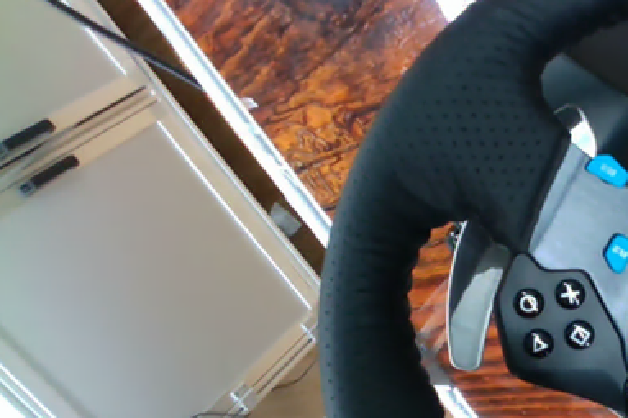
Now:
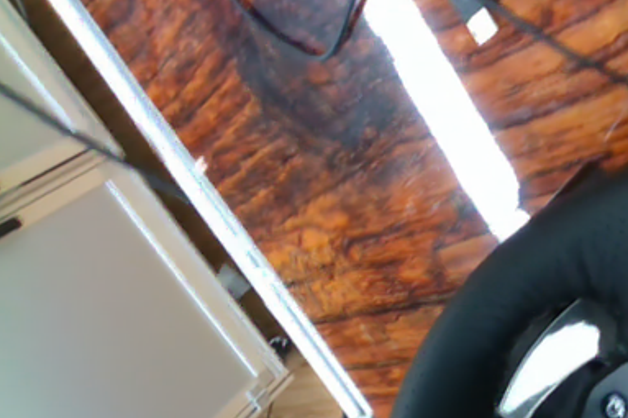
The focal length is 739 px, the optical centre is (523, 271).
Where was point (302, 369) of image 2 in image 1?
hidden
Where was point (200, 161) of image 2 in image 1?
[203, 43]
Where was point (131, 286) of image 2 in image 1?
[186, 221]
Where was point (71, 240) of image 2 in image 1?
[126, 176]
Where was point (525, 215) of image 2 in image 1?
hidden
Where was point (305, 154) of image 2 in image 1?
[300, 23]
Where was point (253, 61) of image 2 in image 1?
out of view
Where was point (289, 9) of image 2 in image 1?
out of view
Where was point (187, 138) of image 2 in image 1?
[188, 19]
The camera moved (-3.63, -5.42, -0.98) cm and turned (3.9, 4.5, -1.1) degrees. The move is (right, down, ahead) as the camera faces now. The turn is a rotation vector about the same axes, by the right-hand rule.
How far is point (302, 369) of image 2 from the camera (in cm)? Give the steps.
In image 1: hidden, so can't triangulate
Depth ≈ 212.3 cm
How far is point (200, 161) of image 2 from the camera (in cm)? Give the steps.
In image 1: (203, 43)
Lens distortion: small
Without the rotation = (203, 43) rotated by (-3.9, -4.5, 1.1) degrees = (143, 83)
Disparity in y = 83 - 161 = -78 px
Pixels from centre = 83 - 271 = -188 px
Depth = (focal length × move down - pixels from centre × move ahead) / disparity = (739 × (-5.42) - (-188) × (-0.98)) / (-78) = (-4005.38 - 184.24) / (-78) = -4189.62 / (-78) = 53.7 cm
